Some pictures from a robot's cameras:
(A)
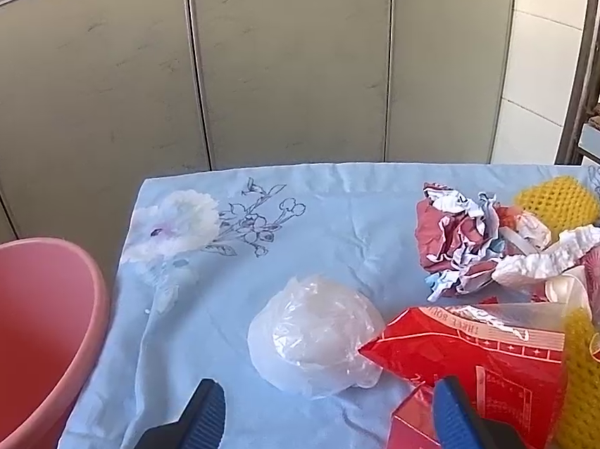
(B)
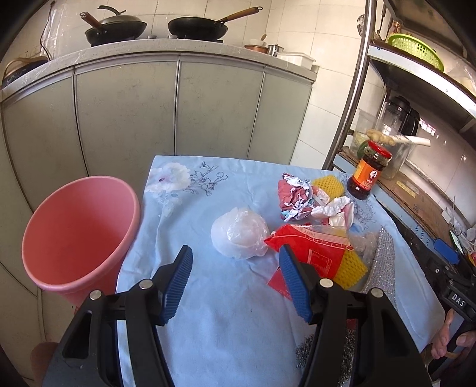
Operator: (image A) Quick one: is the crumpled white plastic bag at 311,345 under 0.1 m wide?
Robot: Yep.
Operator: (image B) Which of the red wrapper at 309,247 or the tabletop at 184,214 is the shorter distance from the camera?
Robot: In the depth comparison of the red wrapper at 309,247 and the tabletop at 184,214, the closer one is the red wrapper.
